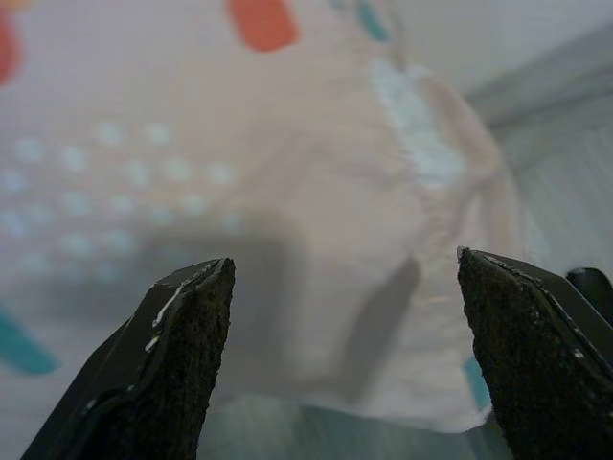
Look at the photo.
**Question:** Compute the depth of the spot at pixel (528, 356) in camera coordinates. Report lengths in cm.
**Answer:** 7.6

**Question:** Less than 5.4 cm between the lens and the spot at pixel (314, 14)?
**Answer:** No.

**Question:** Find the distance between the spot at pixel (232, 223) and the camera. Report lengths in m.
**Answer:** 0.130

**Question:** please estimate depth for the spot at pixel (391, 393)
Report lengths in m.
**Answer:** 0.181

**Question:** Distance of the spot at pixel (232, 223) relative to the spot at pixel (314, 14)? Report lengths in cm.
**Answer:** 7.5

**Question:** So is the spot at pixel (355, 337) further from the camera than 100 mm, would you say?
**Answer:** Yes.

